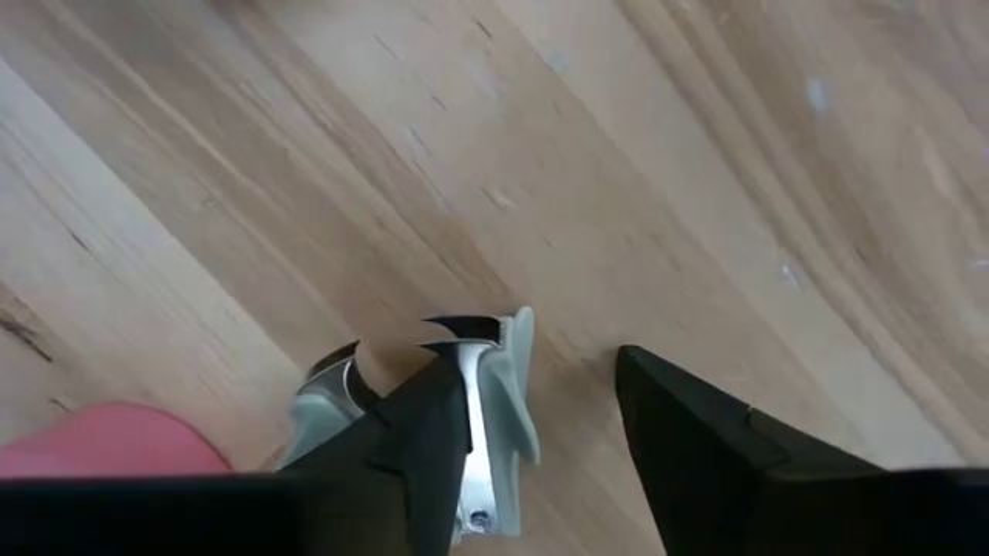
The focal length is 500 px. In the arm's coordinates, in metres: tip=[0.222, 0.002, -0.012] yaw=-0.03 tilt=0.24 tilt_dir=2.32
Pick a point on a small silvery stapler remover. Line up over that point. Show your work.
Small silvery stapler remover: pixel (507, 385)
Where the gripper would land: (553, 358)
Offset right in the picture: about -0.008 m
Offset up in the picture: about -0.001 m
Picture right, in the arm's axes = (cos(yaw), sin(yaw)) = (cos(-0.03), sin(-0.03)) = (1.000, -0.030)
Picture up, in the arm's axes = (-sin(yaw), cos(yaw)) = (0.030, 1.000)
Move = offset right * picture right + offset up * picture up = -0.008 * (1.000, -0.030) + (-0.001) * (0.030, 1.000) = (-0.008, -0.001) m
New position = tip + move = (0.222, 0.002) + (-0.008, -0.001) = (0.214, 0.001) m
Length of the move = sqrt((-0.008)^2 + (-0.001)^2) = 0.008 m
Lined up already (within 0.02 m)? 0.008 < 0.02, so yes
